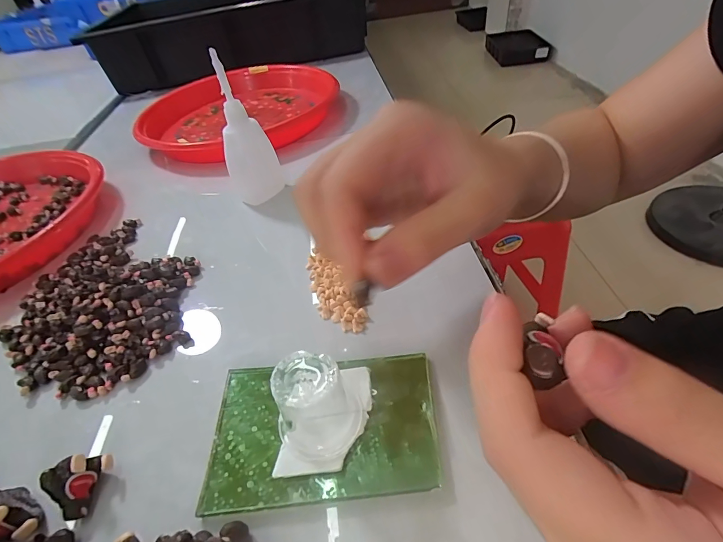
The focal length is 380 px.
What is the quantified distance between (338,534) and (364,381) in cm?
6.3

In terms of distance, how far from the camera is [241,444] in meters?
0.176

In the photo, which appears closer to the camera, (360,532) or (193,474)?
(360,532)

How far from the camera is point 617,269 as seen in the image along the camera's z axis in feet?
4.172

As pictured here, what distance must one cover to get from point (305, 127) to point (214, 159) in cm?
10.2

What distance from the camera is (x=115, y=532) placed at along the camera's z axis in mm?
160

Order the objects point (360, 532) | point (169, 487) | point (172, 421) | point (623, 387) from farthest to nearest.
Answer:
1. point (172, 421)
2. point (169, 487)
3. point (360, 532)
4. point (623, 387)

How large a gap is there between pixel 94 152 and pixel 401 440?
0.472m

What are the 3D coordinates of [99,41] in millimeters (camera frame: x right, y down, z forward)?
(-365, -320, 532)

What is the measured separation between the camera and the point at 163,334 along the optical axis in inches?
9.04

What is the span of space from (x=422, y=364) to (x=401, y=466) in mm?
51

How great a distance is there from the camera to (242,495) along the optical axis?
0.524ft

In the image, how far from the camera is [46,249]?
0.978 ft

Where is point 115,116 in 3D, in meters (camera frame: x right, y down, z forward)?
(-0.349, -0.219, 0.543)

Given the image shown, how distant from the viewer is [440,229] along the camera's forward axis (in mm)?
147

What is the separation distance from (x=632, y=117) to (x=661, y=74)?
0.096ft

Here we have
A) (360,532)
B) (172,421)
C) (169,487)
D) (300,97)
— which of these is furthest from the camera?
(300,97)

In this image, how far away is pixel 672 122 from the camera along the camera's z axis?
0.257 metres

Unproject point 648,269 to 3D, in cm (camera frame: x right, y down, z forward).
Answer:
(93.2, -0.6, 124.3)

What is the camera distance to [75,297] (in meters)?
0.247

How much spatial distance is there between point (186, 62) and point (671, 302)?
146.7 cm

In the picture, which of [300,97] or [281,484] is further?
[300,97]

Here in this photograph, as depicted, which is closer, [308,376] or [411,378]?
[308,376]
